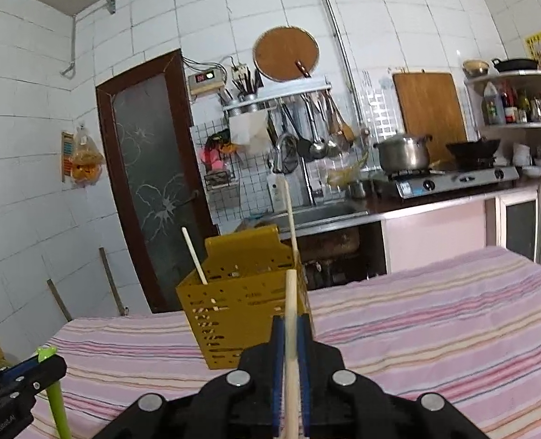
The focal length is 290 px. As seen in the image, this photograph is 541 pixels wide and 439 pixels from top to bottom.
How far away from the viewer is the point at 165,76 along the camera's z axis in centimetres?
154.3

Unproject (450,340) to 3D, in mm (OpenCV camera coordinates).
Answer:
(219, 143, 275)

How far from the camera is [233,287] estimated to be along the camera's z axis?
0.32 metres

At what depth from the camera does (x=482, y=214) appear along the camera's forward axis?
1.07m

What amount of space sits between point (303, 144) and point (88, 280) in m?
1.54

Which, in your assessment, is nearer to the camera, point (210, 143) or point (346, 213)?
point (346, 213)

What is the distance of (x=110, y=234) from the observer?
68.72 inches

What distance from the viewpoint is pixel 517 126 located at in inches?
45.50

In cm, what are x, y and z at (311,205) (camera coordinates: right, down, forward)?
(22.0, -7.8, 153.3)

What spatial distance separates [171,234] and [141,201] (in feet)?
0.97

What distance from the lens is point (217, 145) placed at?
4.984 ft

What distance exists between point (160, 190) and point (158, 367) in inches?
57.99

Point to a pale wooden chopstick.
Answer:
(291, 408)

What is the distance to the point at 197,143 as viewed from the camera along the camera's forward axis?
159.9 cm

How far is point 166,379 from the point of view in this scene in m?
0.34

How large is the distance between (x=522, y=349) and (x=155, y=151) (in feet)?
6.04

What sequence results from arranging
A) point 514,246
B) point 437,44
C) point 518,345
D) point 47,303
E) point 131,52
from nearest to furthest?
point 518,345, point 514,246, point 47,303, point 437,44, point 131,52

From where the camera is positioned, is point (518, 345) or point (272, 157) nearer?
point (518, 345)
